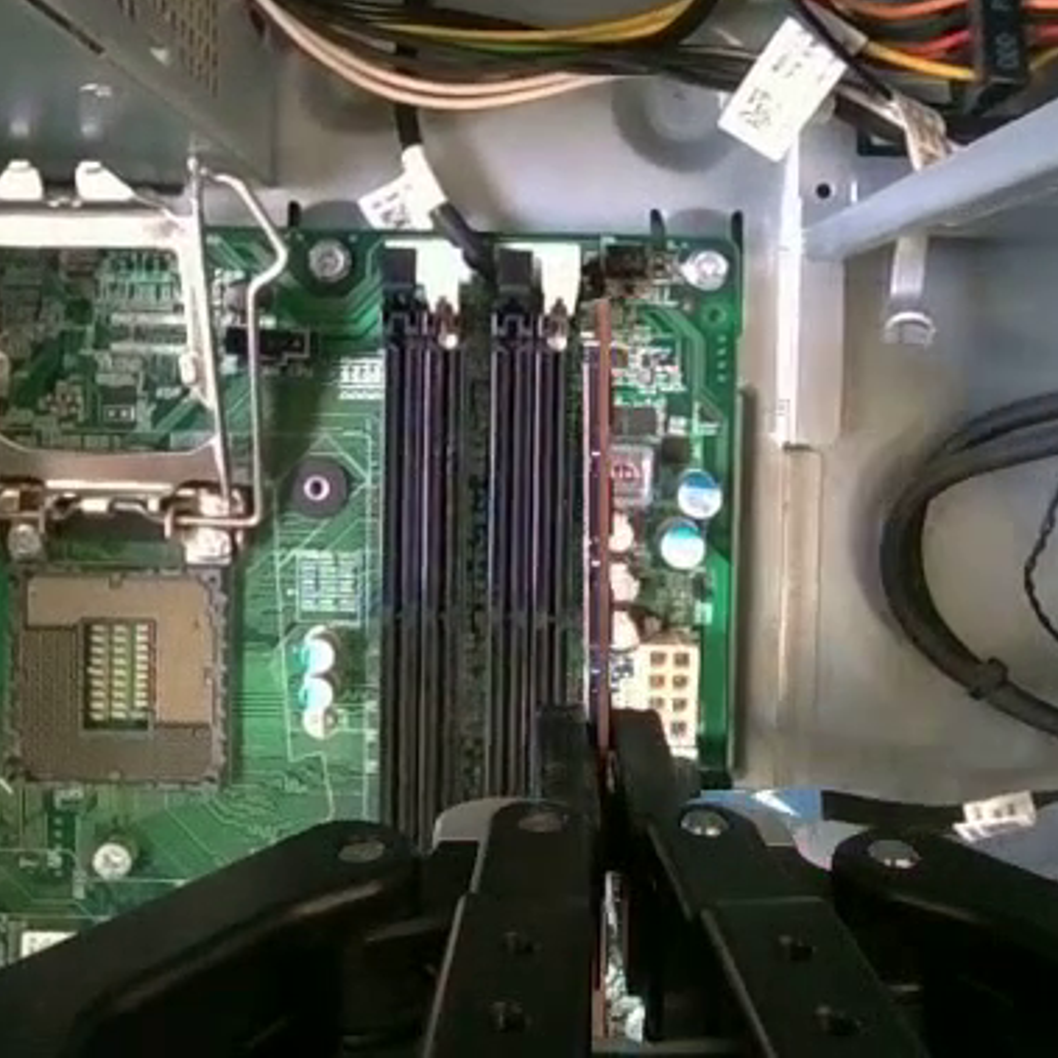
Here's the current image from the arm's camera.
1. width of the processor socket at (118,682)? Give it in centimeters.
roughly 4 cm
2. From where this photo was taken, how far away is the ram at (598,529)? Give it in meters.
roughly 0.20 m
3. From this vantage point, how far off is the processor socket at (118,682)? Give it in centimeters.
roughly 21 cm
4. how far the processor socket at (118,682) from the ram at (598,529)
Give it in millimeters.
roughly 97 mm
